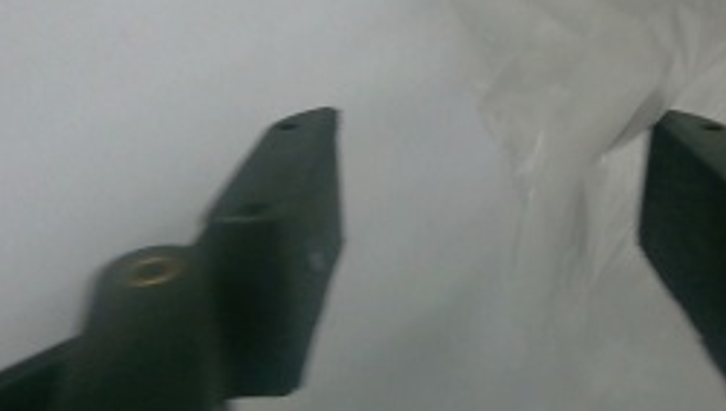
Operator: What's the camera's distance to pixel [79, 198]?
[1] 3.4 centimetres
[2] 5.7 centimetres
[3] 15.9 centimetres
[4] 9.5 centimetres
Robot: 3
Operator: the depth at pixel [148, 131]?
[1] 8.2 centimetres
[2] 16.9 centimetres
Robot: 2
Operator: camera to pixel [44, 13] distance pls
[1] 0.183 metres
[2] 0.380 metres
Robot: 1
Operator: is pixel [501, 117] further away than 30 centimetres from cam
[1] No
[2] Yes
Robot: 1
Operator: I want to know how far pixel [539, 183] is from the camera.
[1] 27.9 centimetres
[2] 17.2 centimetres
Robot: 2
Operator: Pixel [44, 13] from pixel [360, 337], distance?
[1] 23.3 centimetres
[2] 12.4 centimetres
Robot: 2
